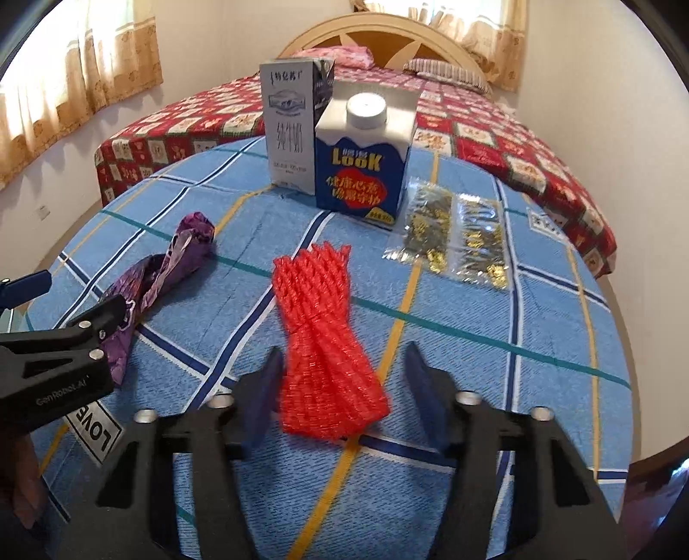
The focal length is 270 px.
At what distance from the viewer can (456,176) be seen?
0.890 feet

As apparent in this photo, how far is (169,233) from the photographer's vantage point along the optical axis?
20.2cm

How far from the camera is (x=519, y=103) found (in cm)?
152.6

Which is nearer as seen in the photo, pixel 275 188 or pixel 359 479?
pixel 359 479

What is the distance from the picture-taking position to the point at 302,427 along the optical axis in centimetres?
10.1

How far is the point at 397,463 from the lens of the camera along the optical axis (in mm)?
103

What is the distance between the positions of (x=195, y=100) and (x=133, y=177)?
15.87 inches

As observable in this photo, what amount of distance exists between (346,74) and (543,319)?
1.570m

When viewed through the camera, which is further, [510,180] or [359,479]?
[510,180]

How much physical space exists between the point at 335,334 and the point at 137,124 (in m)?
1.068

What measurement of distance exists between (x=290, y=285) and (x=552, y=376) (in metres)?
0.180

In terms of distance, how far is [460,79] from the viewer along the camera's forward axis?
1368 millimetres

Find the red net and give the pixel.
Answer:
(327, 340)

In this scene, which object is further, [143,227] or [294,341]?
[143,227]

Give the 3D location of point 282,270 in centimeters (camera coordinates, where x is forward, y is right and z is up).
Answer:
(15.8, -3.5, 0.7)

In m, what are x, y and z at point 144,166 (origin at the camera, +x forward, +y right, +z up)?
(0.604, -0.617, 0.366)

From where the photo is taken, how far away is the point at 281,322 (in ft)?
0.506

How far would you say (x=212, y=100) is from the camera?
696mm
